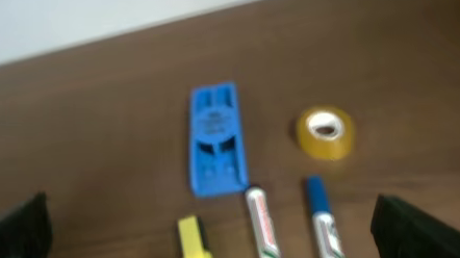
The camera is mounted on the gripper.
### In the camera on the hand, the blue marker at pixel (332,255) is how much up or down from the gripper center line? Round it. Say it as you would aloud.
down six inches

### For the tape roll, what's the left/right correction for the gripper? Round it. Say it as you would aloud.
right five inches

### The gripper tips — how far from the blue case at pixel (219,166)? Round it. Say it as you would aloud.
ten inches

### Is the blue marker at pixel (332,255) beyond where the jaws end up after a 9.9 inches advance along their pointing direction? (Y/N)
N

